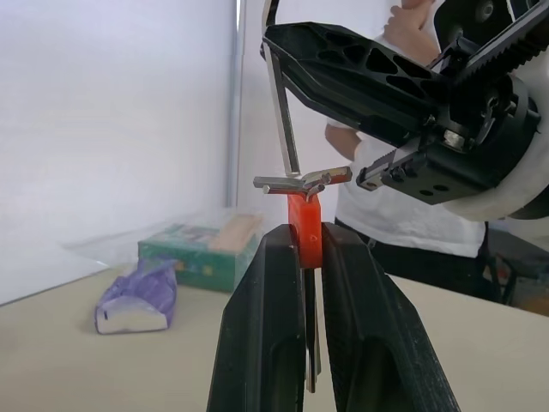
**Question:** how far between point (292, 45) and point (228, 177)
Give it in cm. Round it. Spell it out.
**Answer:** ninety-seven centimetres

**Question:** How far is point (114, 327) away from point (539, 216)? Give it in cm. Round it. Spell it out.
**Answer:** forty-seven centimetres

**Question:** Guess how far point (228, 177) is from the lens. Give it in cm. Round it. Spell it out.
**Answer:** one hundred seven centimetres

**Question:** what is distance of point (361, 219) to the camera
Give it in cm. Round it. Spell it out.
**Answer:** ninety centimetres

